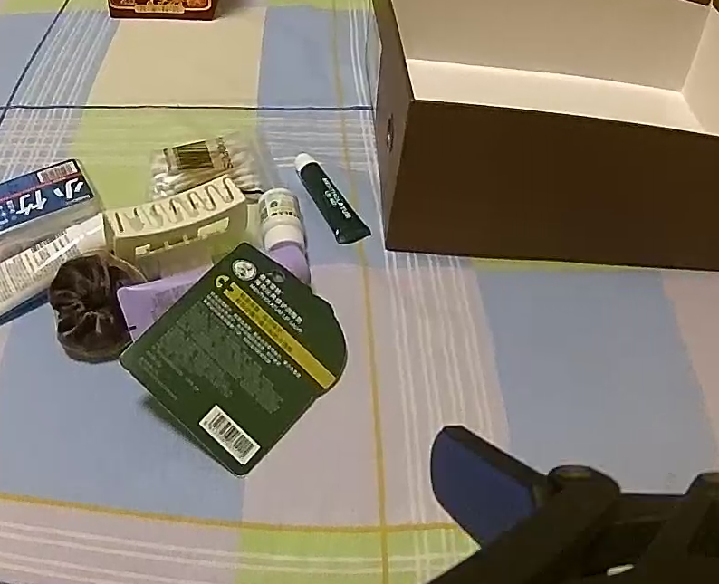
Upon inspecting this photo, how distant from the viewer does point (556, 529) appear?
8.4 centimetres

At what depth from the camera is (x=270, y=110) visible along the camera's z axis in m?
0.537

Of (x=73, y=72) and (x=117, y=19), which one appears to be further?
(x=117, y=19)

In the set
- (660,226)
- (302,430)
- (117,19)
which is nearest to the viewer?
(302,430)

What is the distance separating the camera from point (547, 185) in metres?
0.404

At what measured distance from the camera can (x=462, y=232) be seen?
1.427 ft

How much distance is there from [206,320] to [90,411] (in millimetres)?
83

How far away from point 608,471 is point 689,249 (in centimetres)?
18.6

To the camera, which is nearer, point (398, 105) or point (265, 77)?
point (398, 105)

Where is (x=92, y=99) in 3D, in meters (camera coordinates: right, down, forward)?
(-0.222, -0.165, 0.524)

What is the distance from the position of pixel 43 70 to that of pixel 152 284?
31.4 cm

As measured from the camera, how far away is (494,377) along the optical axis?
39.5cm

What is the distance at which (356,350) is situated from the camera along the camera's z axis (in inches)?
15.58

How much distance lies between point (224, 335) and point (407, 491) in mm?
128

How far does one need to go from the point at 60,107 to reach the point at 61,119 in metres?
0.019

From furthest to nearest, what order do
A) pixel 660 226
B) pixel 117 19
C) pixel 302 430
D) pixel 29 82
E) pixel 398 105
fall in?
pixel 117 19, pixel 29 82, pixel 660 226, pixel 398 105, pixel 302 430

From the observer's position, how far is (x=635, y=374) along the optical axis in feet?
1.337

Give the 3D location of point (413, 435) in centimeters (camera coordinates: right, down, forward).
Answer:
(3.1, 7.8, 36.4)

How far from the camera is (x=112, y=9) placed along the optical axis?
1.975 feet

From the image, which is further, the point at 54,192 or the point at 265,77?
the point at 265,77

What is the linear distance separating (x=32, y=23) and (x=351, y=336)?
484 millimetres

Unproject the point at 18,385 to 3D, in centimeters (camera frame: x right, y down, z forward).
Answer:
(-19.2, 5.5, 34.7)

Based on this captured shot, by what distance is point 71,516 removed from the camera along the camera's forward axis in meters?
0.306
